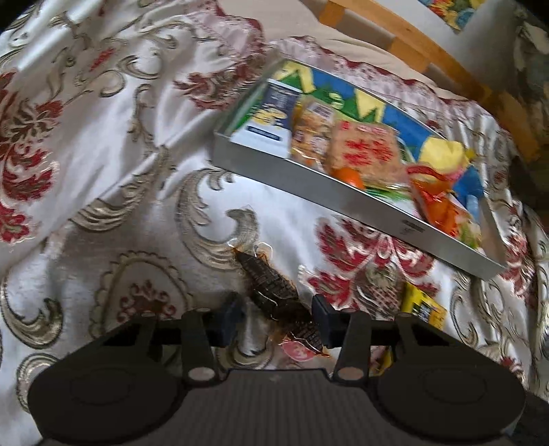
Q: How far does the blue box near x=267, y=113 sit from the cloth near x=102, y=137?
A: 14.0 cm.
Q: How far does the dark brown snack packet near x=270, y=291 sit from the tray near x=308, y=185?
A: 9.1 cm.
Q: How far does the spot at x=260, y=324 sit from the spot at x=353, y=68?
A: 49.4 cm.
Q: How far does the spot at x=409, y=220 sit from the spot at x=161, y=43?
A: 32.9 cm.
Q: How far does the spot at x=439, y=233 sit from the spot at x=460, y=133?
A: 38.6 cm.
